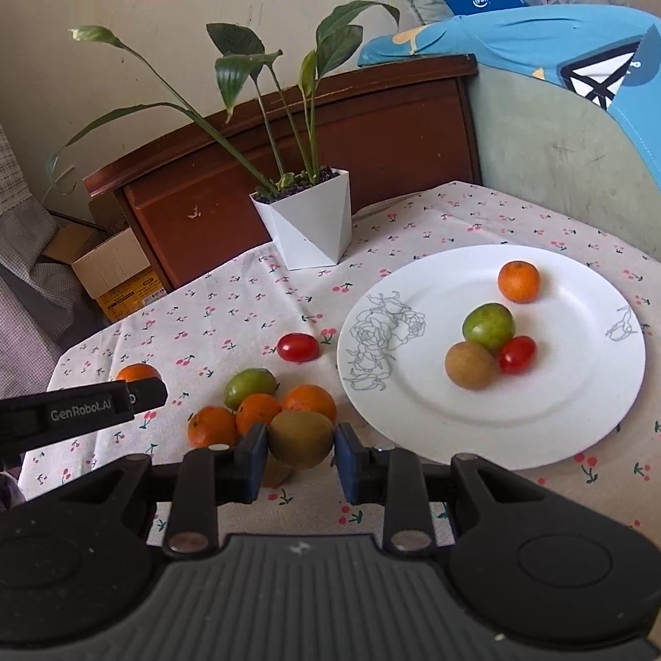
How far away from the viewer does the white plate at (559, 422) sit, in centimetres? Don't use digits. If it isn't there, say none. fifteen centimetres
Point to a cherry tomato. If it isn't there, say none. (298, 347)
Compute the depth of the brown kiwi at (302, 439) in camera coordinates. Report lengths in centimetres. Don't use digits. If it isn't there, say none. thirteen centimetres
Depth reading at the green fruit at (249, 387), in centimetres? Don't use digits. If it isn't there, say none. twenty-three centimetres
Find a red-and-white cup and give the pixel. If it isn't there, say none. none
